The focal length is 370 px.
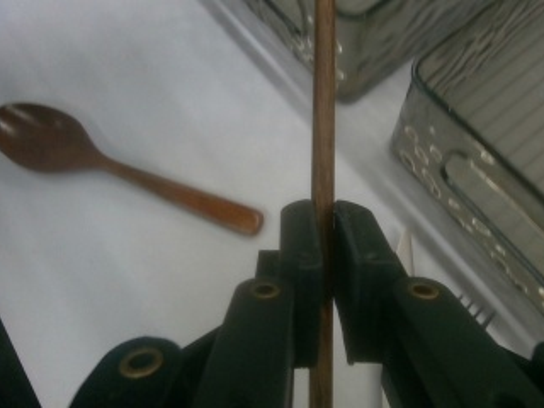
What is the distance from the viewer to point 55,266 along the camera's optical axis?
0.226 meters

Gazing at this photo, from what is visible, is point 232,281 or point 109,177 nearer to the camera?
point 232,281

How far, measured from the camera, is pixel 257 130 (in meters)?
0.228

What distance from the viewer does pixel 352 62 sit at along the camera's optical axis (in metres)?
0.179

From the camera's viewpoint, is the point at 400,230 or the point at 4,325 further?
the point at 4,325

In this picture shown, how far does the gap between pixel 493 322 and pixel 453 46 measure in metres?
0.137

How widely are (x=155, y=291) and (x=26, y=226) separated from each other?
3.73 inches

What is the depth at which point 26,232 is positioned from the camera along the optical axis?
0.234m

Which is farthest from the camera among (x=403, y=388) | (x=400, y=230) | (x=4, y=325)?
(x=4, y=325)

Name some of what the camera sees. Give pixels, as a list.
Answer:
- chopstick (323, 102)

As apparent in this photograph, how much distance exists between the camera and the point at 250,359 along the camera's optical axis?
0.170 feet

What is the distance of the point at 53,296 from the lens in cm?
22.2

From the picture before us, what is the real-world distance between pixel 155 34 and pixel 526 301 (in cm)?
27.6

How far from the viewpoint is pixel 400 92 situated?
0.220 m

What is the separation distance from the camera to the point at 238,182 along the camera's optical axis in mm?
221

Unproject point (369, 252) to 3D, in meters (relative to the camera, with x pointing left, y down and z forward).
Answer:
(-0.020, 0.010, 0.075)

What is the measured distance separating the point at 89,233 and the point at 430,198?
202 mm

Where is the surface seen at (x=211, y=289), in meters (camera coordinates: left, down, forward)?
(0.034, 0.048, 0.209)
